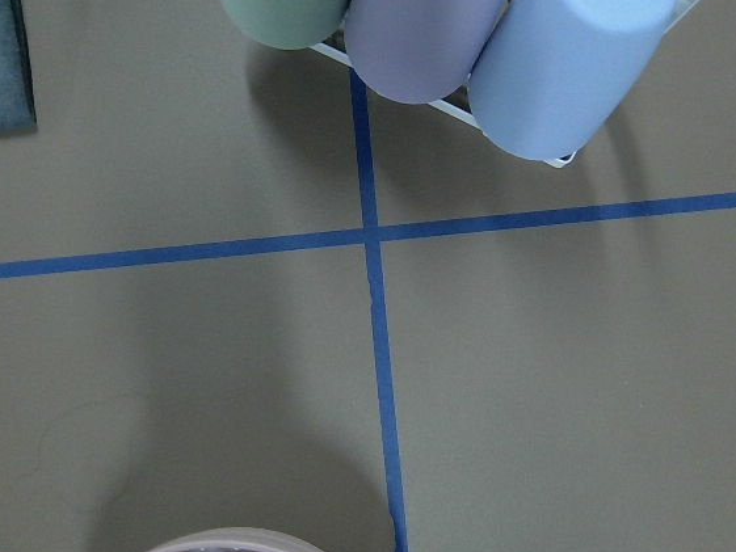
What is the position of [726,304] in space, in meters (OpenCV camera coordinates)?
(0.234, 0.019, 0.396)

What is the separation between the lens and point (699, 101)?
15.79 inches

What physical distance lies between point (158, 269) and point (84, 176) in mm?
80

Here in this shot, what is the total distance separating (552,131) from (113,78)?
0.289m

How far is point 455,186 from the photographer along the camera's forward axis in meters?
0.401

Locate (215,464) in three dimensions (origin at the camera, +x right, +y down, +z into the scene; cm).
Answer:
(-9.9, 12.3, 39.5)

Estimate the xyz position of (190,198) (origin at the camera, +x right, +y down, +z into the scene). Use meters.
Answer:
(-0.117, -0.051, 0.402)

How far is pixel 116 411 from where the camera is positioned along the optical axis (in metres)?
0.397

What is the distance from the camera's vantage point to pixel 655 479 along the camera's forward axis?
15.41 inches

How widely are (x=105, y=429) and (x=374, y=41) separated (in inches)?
11.58

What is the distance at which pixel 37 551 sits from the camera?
1.292 feet

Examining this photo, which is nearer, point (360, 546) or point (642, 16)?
point (642, 16)

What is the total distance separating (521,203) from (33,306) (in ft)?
1.079

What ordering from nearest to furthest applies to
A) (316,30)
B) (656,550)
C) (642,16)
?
1. (642,16)
2. (316,30)
3. (656,550)

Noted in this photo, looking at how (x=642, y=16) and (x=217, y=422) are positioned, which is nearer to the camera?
(x=642, y=16)

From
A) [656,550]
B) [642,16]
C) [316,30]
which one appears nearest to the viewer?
[642,16]

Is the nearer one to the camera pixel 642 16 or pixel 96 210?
pixel 642 16

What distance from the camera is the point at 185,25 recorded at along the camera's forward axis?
1.334ft

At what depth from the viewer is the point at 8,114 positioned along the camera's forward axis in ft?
1.301

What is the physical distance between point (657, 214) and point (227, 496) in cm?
33.6

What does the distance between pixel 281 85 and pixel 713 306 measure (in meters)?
0.319

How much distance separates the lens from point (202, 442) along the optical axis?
0.395m

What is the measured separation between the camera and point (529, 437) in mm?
394
